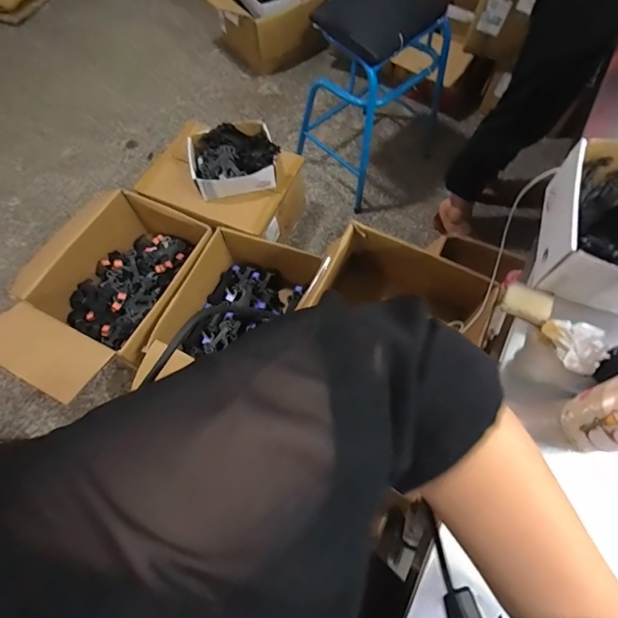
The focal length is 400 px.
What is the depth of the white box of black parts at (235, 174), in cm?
114.5
